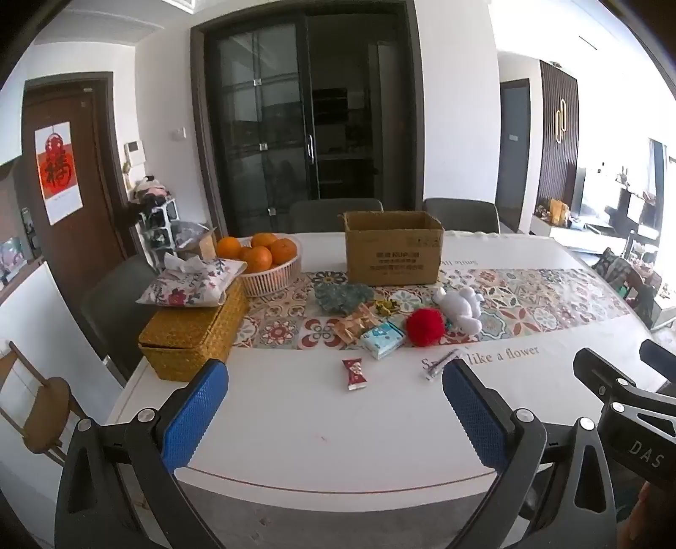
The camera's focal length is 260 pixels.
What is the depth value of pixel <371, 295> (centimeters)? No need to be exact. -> 58
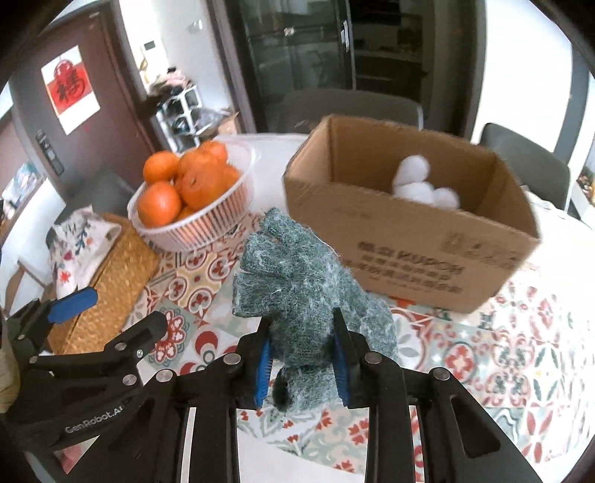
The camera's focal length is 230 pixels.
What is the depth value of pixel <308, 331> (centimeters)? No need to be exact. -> 10
